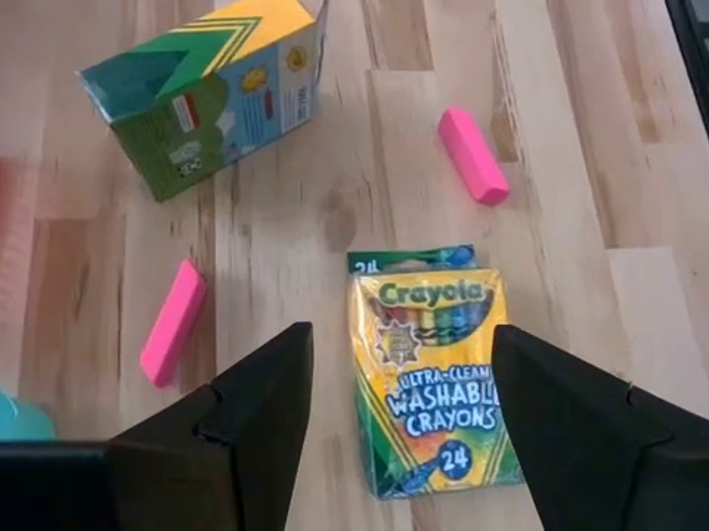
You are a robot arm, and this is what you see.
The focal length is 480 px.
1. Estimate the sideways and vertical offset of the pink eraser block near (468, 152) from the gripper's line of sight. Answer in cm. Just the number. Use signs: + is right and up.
[4.9, 2.6]
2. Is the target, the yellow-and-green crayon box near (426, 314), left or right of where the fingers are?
right
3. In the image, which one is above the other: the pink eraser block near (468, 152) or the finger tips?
the pink eraser block near (468, 152)
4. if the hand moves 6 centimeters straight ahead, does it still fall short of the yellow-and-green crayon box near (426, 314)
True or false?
true
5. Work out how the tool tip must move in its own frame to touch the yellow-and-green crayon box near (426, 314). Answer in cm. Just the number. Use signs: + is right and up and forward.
[2.0, -4.0, 10.4]
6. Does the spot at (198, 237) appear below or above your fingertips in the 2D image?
above
